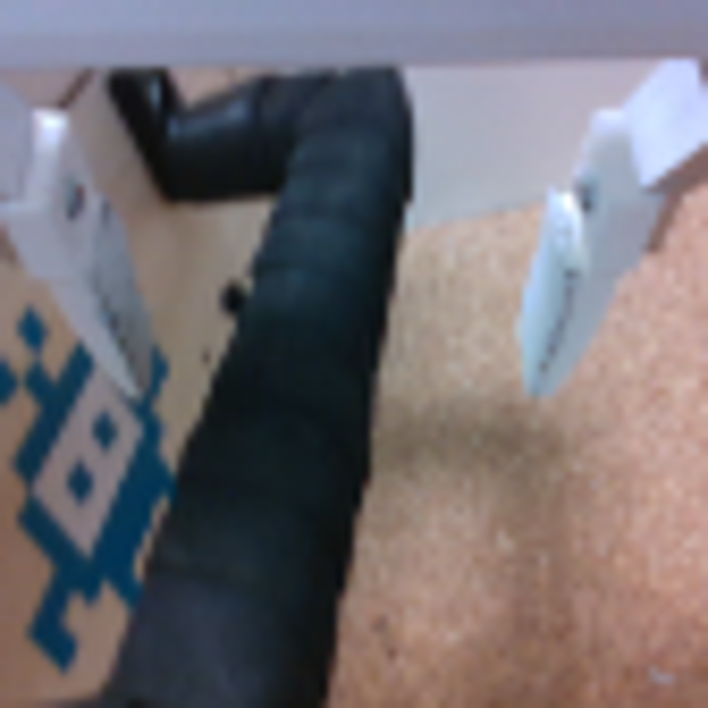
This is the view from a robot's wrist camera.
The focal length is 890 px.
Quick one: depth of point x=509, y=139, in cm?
40.1 centimeters.
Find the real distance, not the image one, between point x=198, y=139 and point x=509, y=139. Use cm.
20.7 centimeters.
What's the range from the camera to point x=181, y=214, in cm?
24.4 centimeters.
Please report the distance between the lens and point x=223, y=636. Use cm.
11.1 centimeters.
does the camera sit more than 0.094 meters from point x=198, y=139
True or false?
True.
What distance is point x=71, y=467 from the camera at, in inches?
7.0 inches.
